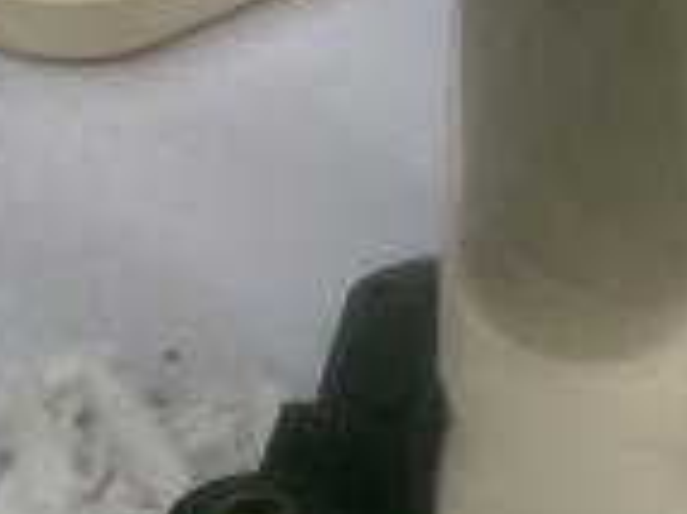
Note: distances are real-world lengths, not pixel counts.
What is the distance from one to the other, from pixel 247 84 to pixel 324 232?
0.165 ft

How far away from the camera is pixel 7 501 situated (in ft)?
0.569

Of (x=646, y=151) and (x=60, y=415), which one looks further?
(x=60, y=415)

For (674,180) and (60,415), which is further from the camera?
(60,415)

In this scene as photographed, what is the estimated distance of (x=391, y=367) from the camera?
88mm

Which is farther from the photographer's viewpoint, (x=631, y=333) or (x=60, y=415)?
(x=60, y=415)

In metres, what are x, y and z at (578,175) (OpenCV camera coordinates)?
(0.019, -0.007, 0.083)

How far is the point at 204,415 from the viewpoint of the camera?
187mm

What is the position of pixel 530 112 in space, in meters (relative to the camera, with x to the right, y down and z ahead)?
(0.015, -0.011, 0.081)

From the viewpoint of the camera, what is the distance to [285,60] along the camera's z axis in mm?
268

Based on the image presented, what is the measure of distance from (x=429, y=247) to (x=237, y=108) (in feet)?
0.191

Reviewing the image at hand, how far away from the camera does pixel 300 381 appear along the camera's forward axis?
203 mm

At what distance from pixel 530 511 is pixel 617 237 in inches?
0.94

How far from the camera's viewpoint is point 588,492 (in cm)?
8.2

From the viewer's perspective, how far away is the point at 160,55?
0.262m

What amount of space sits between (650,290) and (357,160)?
16.0cm

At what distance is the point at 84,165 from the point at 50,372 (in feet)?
0.205

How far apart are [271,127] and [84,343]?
0.241 feet

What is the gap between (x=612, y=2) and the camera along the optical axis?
2.80 inches

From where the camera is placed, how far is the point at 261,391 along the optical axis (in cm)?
19.8

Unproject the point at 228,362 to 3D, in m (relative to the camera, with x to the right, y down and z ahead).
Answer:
(-0.021, 0.020, 0.204)
